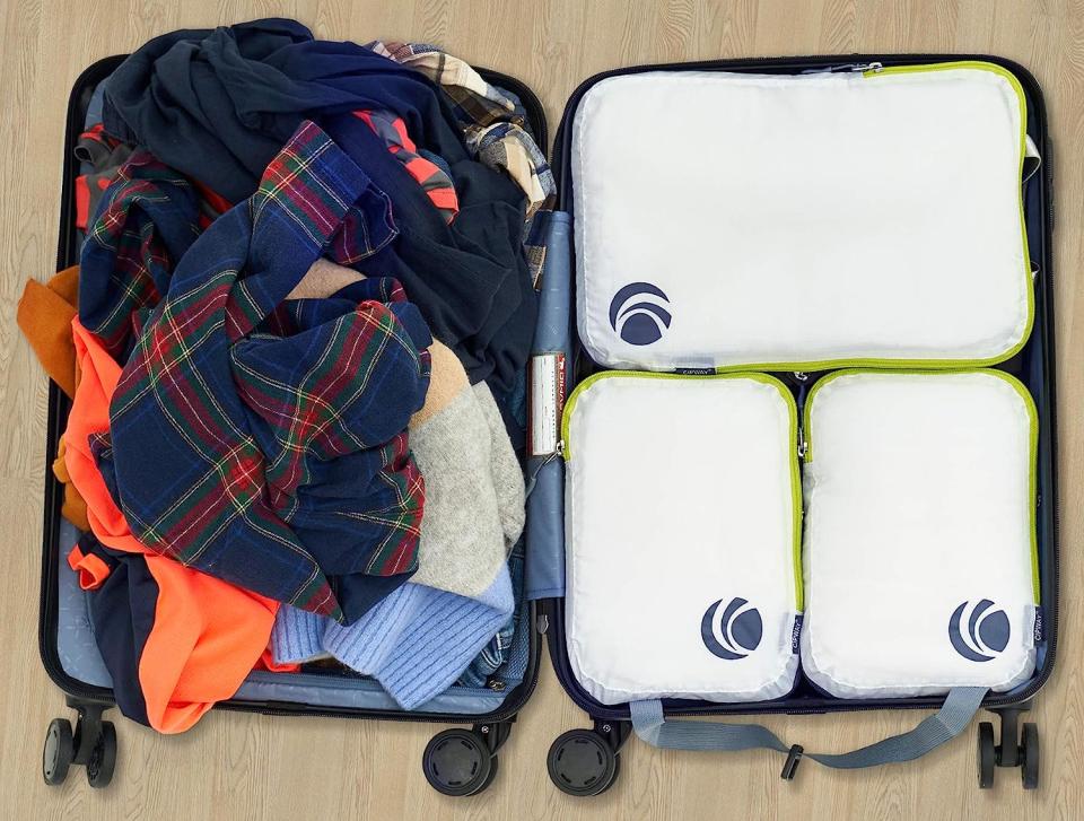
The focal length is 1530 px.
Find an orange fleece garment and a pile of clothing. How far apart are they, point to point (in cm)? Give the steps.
Orange fleece garment: pixel (186, 595), depth ≈ 108.7 cm
Pile of clothing: pixel (295, 364), depth ≈ 104.4 cm
Gap across the image ≈ 18.4 cm
Depth gap = 108.7 - 104.4 = 4.3 cm
Total distance = √(gap across the image² + depth gap²) = √(18.4² + 4.3²) = 18.9 cm
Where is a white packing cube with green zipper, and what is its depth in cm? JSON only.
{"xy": [803, 218], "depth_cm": 115.8}
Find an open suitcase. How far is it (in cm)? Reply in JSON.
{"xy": [609, 585], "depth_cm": 116.2}
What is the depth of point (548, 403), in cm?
118.7
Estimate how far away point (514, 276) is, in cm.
113.7
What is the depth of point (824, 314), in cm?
115.7
